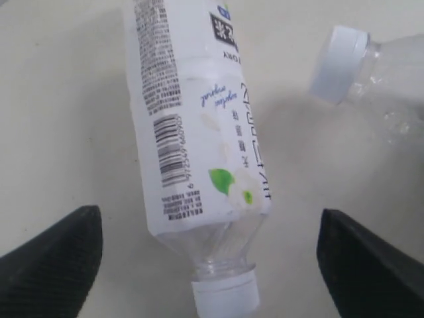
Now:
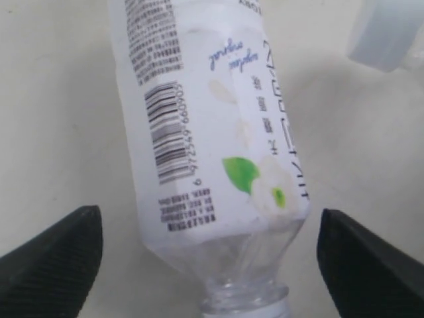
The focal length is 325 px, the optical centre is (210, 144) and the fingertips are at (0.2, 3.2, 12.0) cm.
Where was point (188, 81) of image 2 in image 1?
[185, 114]
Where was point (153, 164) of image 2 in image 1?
[158, 172]
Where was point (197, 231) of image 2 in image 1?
[189, 220]
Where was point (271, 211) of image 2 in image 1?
[242, 207]
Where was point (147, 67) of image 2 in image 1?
[156, 103]
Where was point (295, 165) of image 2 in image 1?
[261, 175]
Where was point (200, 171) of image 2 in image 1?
[192, 178]
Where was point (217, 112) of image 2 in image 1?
[206, 137]
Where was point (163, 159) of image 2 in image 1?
[166, 169]
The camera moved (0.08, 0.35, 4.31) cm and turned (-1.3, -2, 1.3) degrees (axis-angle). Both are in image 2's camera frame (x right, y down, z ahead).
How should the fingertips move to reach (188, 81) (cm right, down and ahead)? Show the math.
Match in image 1: (185, 114)
Lens distortion: small
With the camera's turn undone = (185, 114) rotated by (1.3, 2, -1.3) degrees = (196, 107)
Disparity in y = 107 - 81 = 26 px
Pixels from centre = 107 - 144 = -37 px
Depth = (focal length * move down - pixels from centre * move ahead) / disparity = (325 * 0.35 - (-37) * 4.31) / 26 = (113.75 - (-159.47)) / 26 = 273.22 / 26 = 10.5 cm
Right of the camera = (x - centre x) * depth / focal length = (188 - 210) * 10.5 / 325 = -0.7 cm
Down from the camera = (y - centre y) * depth / focal length = (81 - 144) * 10.5 / 325 = -2.0 cm
From the fingertips = (right, down, depth) - fingertips = (-0.7, -2.0, 10.5) - (0.2, 3.2, 12.0) = (-0.9, -5.2, -1.5) cm
Between the fingers? no
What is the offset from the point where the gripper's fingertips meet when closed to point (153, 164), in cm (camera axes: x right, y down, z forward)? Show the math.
Match in image 1: (158, 172)
Lens distortion: small
With the camera's turn undone = (158, 172) rotated by (1.3, 2, -1.3) degrees = (170, 166)
Disparity in x = 170 - 153 = 17 px
Pixels from centre = 170 - 210 = -40 px
Depth = (focal length * move right - pixels from centre * move ahead) / disparity = (325 * 0.08 - (-40) * 4.31) / 17 = (26 - (-172.4)) / 17 = 198.4 / 17 = 11.7 cm
Right of the camera = (x - centre x) * depth / focal length = (153 - 210) * 11.7 / 325 = -2.1 cm
Down from the camera = (y - centre y) * depth / focal length = (164 - 144) * 11.7 / 325 = 0.7 cm
From the fingertips = (right, down, depth) - fingertips = (-2.1, 0.7, 11.7) - (0.2, 3.2, 12.0) = (-2.3, -2.5, -0.3) cm
Between the fingers? no
